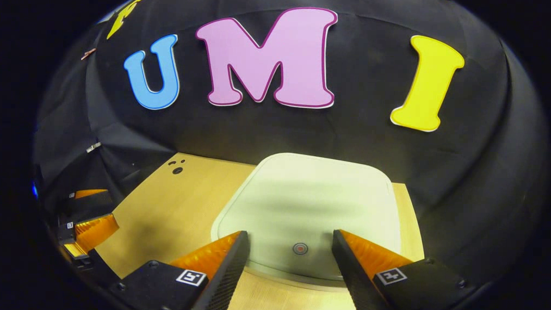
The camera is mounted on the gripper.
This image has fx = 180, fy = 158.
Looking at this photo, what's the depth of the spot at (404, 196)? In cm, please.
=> About 48.2 cm.
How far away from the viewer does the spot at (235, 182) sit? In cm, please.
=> About 64.5 cm.
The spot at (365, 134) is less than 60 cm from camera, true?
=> Yes.
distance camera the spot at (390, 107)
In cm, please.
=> About 34.6 cm.
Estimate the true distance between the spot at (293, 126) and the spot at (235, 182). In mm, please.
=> About 333 mm.
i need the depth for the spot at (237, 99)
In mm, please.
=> About 454 mm.
